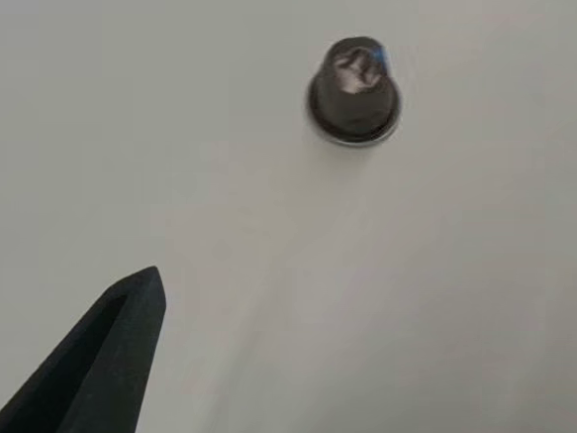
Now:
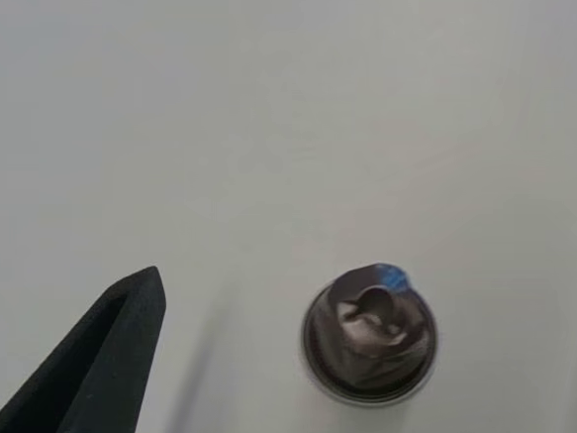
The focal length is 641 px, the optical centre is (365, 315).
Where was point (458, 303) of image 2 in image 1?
[420, 93]
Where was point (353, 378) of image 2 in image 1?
[338, 122]
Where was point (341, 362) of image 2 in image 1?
[332, 104]
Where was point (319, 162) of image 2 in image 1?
out of view
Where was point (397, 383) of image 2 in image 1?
[368, 136]
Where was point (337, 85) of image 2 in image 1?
out of view
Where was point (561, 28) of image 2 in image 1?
out of view
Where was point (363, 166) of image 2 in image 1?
out of view
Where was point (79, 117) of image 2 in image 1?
out of view
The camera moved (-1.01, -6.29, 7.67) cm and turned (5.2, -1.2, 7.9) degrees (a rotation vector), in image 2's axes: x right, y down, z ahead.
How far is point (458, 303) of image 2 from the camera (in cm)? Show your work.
Match in image 1: (420, 93)
Lens distortion: small
With the camera's turn undone = (420, 93) rotated by (-5.2, 1.2, -7.9) degrees = (406, 150)
Shift in y = 150 - 303 = -153 px
Pixels from centre = 150 - 315 = -165 px
Depth = (focal length * move down - pixels from centre * move ahead) / shift = (641 * (-6.29) - (-165) * 7.67) / (-153) = (-4031.89 - (-1265.55)) / (-153) = -2766.34 / (-153) = 18.1 cm
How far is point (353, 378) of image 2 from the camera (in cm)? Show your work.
Match in image 1: (338, 122)
Lens distortion: small
With the camera's turn undone = (338, 122) rotated by (-5.2, 1.2, -7.9) degrees = (330, 188)
Shift in y = 188 - 378 = -190 px
Pixels from centre = 188 - 315 = -127 px
Depth = (focal length * move down - pixels from centre * move ahead) / shift = (641 * (-6.29) - (-127) * 7.67) / (-190) = (-4031.89 - (-974.09)) / (-190) = -3057.8 / (-190) = 16.1 cm
